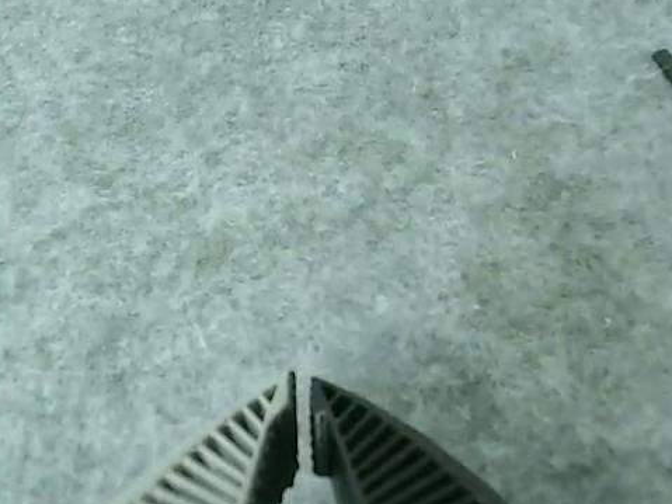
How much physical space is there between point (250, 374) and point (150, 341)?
0.102ft

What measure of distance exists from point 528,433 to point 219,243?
0.103 m

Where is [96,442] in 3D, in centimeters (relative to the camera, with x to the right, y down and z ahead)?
(-6.3, 5.0, 16.9)

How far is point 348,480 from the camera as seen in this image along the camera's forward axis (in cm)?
9.7

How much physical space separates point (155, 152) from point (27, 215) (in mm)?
45

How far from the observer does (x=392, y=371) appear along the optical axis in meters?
0.165

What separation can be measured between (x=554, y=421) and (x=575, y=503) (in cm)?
1.9

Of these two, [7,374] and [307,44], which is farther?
[307,44]

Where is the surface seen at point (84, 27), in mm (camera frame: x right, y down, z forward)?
(-93, -83, 246)

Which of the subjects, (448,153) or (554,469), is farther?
(448,153)

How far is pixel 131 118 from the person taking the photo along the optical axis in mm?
221

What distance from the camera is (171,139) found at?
0.214m

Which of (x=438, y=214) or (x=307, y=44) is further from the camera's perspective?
(x=307, y=44)

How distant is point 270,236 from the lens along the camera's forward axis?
0.191 metres

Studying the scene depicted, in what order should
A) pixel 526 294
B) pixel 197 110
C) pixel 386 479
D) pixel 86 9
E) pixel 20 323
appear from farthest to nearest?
pixel 86 9 > pixel 197 110 > pixel 20 323 > pixel 526 294 > pixel 386 479

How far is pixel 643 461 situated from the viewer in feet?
0.474

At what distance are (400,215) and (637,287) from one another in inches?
2.67

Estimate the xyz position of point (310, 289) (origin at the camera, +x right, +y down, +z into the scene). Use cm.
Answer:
(-0.7, 1.1, 18.0)

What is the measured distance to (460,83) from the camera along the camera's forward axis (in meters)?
0.207

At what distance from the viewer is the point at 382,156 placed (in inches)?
7.79

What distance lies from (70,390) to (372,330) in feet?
0.278

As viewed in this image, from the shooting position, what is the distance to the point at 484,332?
166 mm

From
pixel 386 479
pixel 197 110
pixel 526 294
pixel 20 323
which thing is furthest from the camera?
pixel 197 110
